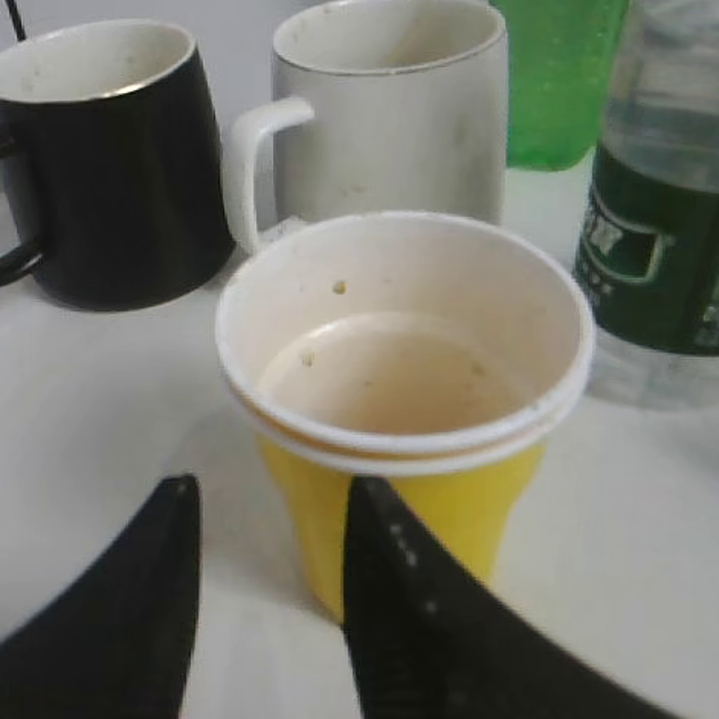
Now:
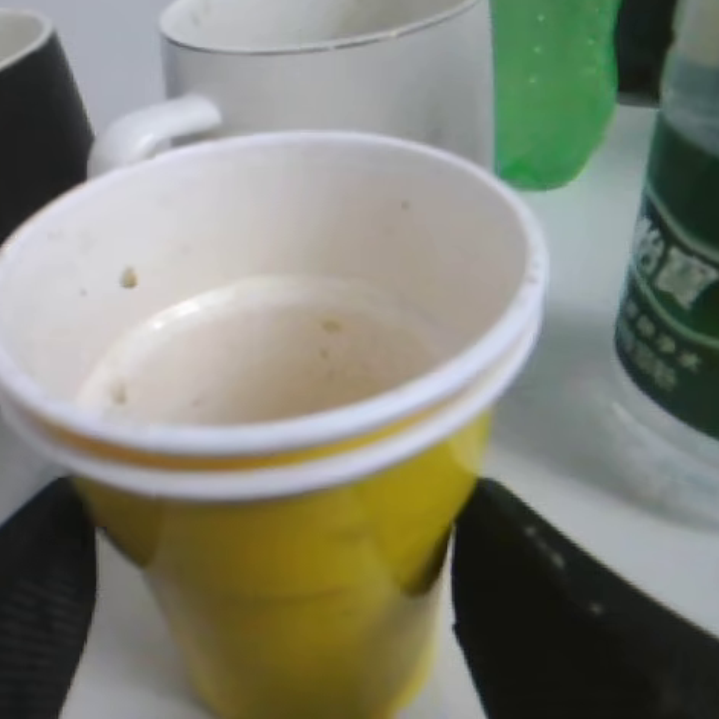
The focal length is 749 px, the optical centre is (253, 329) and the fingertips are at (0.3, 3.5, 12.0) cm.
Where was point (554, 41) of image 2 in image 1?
[565, 58]
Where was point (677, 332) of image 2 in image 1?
[601, 270]
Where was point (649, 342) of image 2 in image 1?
[586, 278]
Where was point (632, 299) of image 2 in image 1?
[580, 252]
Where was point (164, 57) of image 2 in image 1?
[273, 67]
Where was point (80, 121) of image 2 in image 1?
[209, 109]
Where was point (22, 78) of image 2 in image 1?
[175, 81]
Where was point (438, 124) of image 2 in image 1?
[464, 129]
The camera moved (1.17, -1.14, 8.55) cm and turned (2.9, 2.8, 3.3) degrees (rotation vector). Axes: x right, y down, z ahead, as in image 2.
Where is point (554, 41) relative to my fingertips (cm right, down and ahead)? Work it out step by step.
Match in image 1: (565, 58)
Lens distortion: small
With the camera's turn undone = (565, 58) rotated by (-2.9, -2.8, -3.3) degrees = (504, 89)
Disparity in x = 504 − 554 = -50 px
Pixels from centre = 504 − 253 = 251 px
Depth = (focal length × move right − pixels from centre × move ahead) / disparity = (749 × 1.17 − 251 × 8.55) / (-50) = (876.33 − 2146.05) / (-50) = -1269.72 / (-50) = 25.4 cm
Right of the camera ≈ 10.1 cm
Down from the camera ≈ -9.6 cm
Offset = (right, down, depth) − fingertips = (10.1, -9.6, 25.4) − (0.3, 3.5, 12.0) = (9.8, -13.1, 13.4) cm
Between the fingers? no
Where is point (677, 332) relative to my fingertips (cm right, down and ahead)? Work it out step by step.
Match in image 1: (601, 270)
Lens distortion: small
With the camera's turn undone = (601, 270) rotated by (-2.9, -2.8, -3.3) degrees = (554, 290)
Disparity in x = 554 − 677 = -123 px
Pixels from centre = 554 − 253 = 301 px
Depth = (focal length × move right − pixels from centre × move ahead) / disparity = (749 × 1.17 − 301 × 8.55) / (-123) = (876.33 − 2573.55) / (-123) = -1697.22 / (-123) = 13.8 cm
Right of the camera = (x − centre x) × depth / focal length = (677 − 253) × 13.8 / 749 = 7.8 cm
Down from the camera = (y − centre y) × depth / focal length = (332 − 329) × 13.8 / 749 = 0.1 cm
Offset = (right, down, depth) − fingertips = (7.8, 0.1, 13.8) − (0.3, 3.5, 12.0) = (7.5, -3.4, 1.8) cm
Between the fingers? no
